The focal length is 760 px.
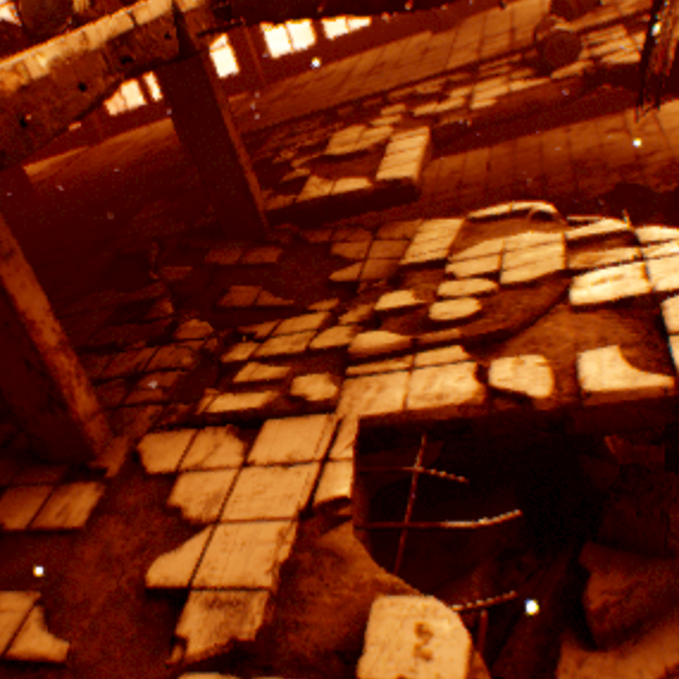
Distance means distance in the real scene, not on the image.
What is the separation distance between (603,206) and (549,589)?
24.0 ft

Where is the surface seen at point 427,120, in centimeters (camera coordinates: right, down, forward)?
(125, -340, 1217)

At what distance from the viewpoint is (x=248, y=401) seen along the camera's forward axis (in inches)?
240

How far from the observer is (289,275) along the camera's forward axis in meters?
9.47

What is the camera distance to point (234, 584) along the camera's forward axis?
4.50 meters

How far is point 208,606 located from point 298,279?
5474 millimetres

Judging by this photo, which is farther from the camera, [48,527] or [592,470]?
[592,470]

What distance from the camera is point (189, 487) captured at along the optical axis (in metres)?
5.46

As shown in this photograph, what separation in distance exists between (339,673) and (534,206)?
261 inches

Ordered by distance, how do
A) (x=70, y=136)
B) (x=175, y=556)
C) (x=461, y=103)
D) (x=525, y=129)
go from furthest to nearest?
1. (x=70, y=136)
2. (x=525, y=129)
3. (x=461, y=103)
4. (x=175, y=556)

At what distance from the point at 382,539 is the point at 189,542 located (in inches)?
123

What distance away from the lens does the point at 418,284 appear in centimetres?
793

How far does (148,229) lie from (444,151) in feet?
33.3

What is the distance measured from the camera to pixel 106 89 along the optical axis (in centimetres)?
359

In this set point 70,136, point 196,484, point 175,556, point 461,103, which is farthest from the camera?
point 70,136

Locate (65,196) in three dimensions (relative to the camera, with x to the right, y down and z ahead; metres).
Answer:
(-6.01, -3.12, 15.75)

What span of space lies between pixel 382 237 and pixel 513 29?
7.31 m

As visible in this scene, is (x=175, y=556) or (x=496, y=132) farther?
(x=496, y=132)

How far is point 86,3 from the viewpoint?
24.4 feet

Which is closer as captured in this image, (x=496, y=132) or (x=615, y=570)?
(x=615, y=570)

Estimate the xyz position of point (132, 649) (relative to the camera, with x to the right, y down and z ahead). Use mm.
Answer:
(-1246, 1831, 4385)

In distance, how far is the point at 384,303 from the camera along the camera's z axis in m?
7.41

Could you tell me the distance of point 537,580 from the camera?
6.56m
